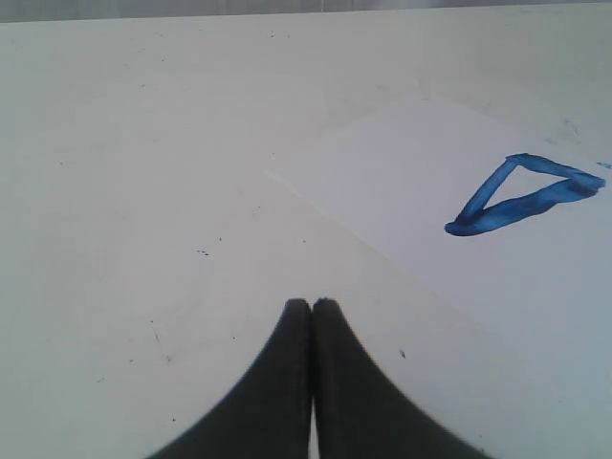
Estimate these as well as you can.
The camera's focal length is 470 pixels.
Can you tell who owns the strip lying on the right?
No, I can't tell who owns it from the photo.
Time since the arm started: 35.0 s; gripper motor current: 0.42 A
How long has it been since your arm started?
It has been 35.0 s since my arm started.
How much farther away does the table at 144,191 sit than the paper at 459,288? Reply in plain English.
Approximately 0.075 m.
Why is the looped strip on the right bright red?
It isn't red; the looped strip is blue.
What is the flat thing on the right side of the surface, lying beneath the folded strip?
A white sheet, like paper
